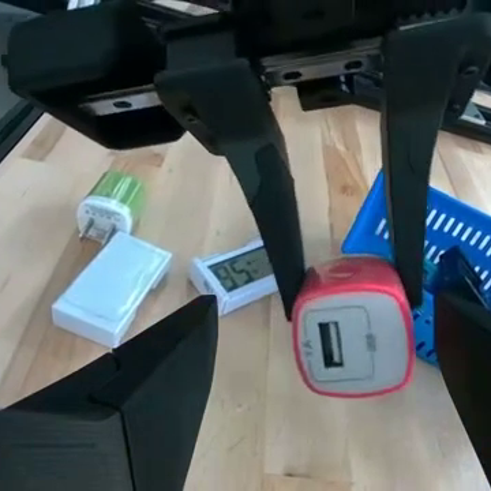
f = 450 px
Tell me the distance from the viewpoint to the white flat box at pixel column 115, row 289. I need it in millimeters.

I'd say 228 millimeters.

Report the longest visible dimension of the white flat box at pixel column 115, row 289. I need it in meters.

About 0.06 meters.

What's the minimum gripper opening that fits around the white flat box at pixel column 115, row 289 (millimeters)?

That'd be about 33 millimeters.

